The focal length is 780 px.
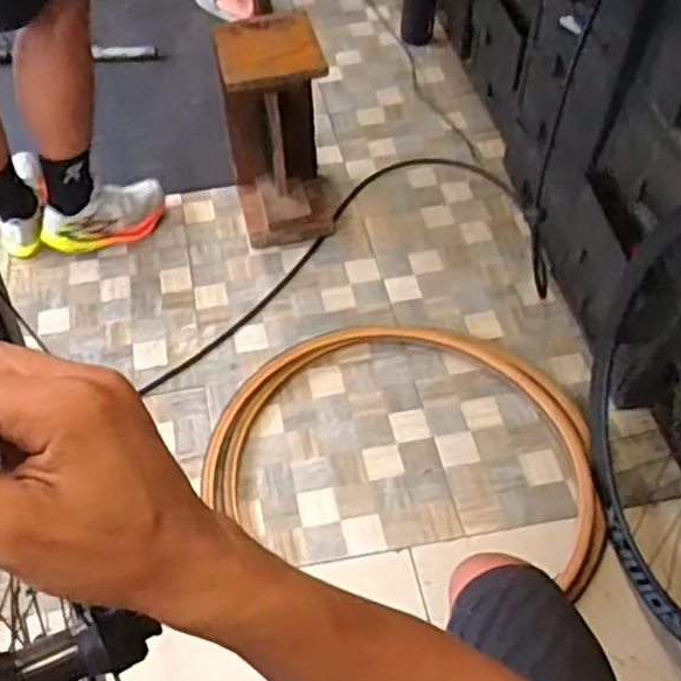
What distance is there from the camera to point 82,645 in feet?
1.14

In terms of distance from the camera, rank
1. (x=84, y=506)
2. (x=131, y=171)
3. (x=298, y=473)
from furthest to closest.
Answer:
(x=131, y=171) > (x=298, y=473) > (x=84, y=506)

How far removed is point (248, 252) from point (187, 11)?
99.6cm

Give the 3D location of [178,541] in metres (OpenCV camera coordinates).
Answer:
(-0.062, 0.077, 0.288)

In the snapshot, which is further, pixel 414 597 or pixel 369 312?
pixel 369 312

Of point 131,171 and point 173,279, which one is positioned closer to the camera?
point 173,279

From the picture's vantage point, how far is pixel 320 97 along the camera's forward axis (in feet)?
6.84

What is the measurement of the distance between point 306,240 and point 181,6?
1.04 meters

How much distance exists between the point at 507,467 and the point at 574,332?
351 mm

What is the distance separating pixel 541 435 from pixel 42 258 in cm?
110.1

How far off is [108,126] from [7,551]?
5.975 feet

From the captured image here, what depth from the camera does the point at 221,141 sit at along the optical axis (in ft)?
6.53

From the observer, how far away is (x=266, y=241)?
5.591 ft

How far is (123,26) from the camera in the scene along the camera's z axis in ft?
7.49

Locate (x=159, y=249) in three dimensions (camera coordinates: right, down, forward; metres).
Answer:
(-0.403, -0.196, 1.705)

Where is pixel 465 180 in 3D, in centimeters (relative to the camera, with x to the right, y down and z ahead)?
(28.5, -36.9, 187.9)

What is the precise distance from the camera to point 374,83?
2146 millimetres

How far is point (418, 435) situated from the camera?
1405 millimetres

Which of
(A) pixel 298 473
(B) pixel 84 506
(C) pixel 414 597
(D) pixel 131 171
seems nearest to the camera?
(B) pixel 84 506

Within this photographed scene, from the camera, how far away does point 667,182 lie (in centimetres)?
127.6

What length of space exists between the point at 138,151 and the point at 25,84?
1.797ft

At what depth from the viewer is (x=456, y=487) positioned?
1335 mm

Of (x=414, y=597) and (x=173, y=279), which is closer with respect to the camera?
(x=414, y=597)
